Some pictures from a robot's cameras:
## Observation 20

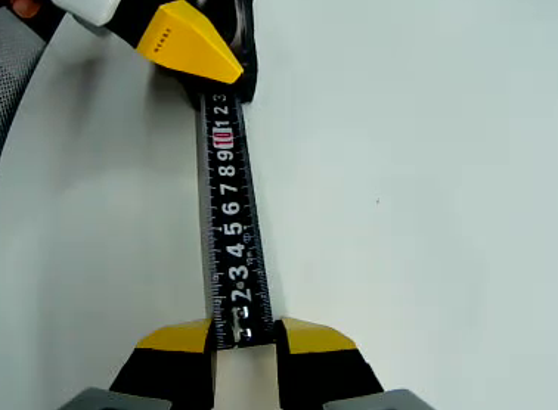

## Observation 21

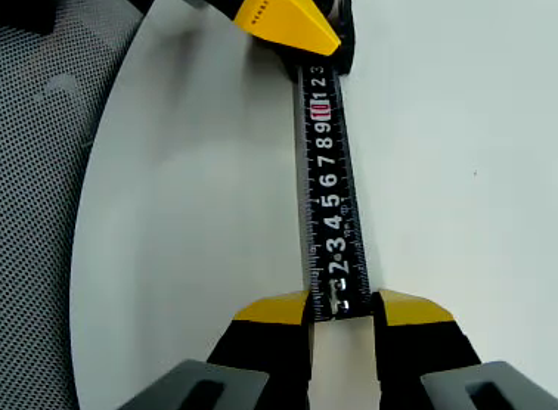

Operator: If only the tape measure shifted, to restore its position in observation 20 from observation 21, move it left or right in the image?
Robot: left
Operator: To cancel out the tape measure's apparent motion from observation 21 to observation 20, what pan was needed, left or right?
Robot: left
